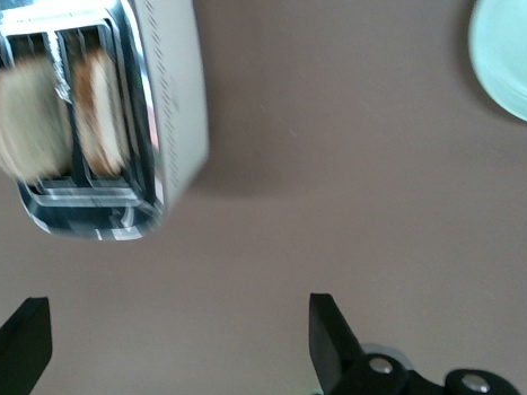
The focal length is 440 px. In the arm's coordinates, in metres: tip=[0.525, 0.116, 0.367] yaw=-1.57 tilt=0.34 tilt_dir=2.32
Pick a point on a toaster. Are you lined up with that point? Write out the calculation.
Toaster: at (56, 8)
Going straight down, the gripper lands at: (280, 94)
Error right in the picture ≈ -0.162 m
Error up in the picture ≈ 0.104 m
Picture right, in the arm's axes = (cos(yaw), sin(yaw)) = (cos(-1.57), sin(-1.57)) = (0.001, -1.000)
Picture up, in the arm's axes = (-sin(yaw), cos(yaw)) = (1.000, 0.001)
Move = error right × picture right + error up × picture up = -0.162 × (0.001, -1.000) + 0.104 × (1.000, 0.001) = (0.104, 0.162) m
New position = tip + move = (0.525, 0.116) + (0.104, 0.162) = (0.629, 0.278) m
Distance to move = √(0.104² + 0.162²) = 0.193 m
Lined up (within 0.02 m)? 0.193 ≥ 0.02, so no
